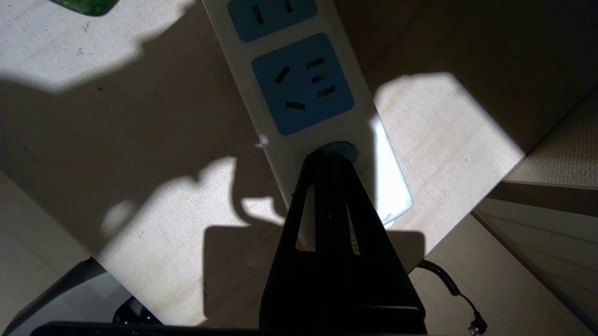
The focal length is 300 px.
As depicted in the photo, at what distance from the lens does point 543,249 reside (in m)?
0.814

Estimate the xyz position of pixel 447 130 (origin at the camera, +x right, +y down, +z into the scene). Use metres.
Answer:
(0.097, -0.026, 0.193)

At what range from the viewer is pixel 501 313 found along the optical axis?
0.988 m

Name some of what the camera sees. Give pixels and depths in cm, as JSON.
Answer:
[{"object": "round blue button", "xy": [344, 149], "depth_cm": 12.6}]

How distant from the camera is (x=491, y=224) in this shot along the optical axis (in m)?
0.962

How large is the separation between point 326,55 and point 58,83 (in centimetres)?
14.1

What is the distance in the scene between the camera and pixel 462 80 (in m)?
0.193

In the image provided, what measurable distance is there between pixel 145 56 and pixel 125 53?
0.010 metres

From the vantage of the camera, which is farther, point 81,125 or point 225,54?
point 81,125

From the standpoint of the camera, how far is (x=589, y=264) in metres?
0.701

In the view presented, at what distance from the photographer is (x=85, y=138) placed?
6.30 inches

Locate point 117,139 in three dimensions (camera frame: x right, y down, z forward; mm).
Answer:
(-99, -17, 163)

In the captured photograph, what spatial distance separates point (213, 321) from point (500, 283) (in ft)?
3.657

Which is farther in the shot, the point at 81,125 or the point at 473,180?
the point at 473,180

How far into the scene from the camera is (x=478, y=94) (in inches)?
7.68

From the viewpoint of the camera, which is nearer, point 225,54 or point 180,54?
point 225,54

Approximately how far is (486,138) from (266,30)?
0.534ft

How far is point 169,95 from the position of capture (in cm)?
16.5
